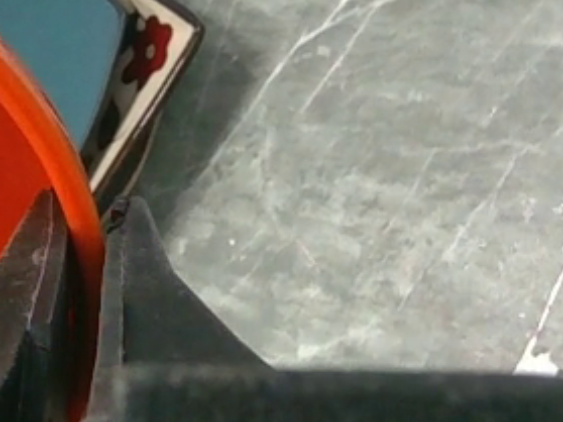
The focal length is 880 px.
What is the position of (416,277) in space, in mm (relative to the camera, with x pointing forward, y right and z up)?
(349, 49, -24)

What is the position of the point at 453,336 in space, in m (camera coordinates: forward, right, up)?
(0.335, 0.059, -0.043)

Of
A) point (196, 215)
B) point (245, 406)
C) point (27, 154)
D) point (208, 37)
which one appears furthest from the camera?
point (208, 37)

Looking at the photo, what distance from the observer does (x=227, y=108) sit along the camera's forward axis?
0.45m

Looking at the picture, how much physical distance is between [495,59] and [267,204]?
0.394 feet

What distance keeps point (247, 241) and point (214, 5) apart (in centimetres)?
14.4

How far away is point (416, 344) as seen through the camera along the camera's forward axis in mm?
342

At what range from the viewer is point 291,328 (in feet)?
1.25

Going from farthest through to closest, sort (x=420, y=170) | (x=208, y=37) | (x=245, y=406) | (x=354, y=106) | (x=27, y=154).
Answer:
1. (x=208, y=37)
2. (x=354, y=106)
3. (x=420, y=170)
4. (x=27, y=154)
5. (x=245, y=406)

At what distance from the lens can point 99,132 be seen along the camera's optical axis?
1.483 feet

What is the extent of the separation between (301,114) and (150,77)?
84 mm

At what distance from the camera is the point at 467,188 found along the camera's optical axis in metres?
0.35

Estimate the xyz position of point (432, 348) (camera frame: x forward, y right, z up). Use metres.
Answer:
(0.338, 0.053, -0.048)

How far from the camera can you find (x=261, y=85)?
43.5cm

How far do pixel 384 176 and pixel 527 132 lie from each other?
0.201 feet

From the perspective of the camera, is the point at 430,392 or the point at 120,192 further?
the point at 120,192

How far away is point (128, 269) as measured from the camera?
10.6cm

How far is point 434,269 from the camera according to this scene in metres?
0.34

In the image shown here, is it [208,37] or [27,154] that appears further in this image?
[208,37]

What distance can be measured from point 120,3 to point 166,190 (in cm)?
10.3

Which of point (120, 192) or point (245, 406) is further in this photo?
point (120, 192)

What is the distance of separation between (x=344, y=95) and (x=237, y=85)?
71mm

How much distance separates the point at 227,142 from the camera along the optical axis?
440 mm
